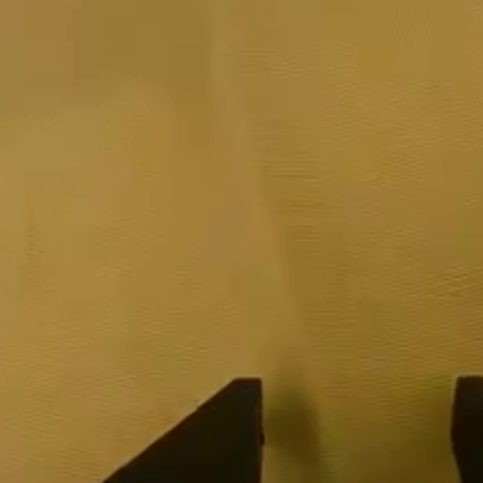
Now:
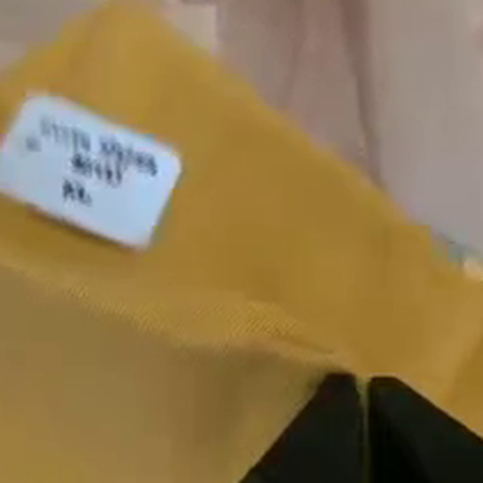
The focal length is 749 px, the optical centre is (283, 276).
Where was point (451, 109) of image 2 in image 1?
out of view
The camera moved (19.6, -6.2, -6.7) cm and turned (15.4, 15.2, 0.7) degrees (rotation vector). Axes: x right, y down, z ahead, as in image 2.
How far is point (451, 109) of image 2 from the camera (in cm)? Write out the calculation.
In image 1: out of view, so can't triangulate
Depth by eye ≈ 24.2 cm
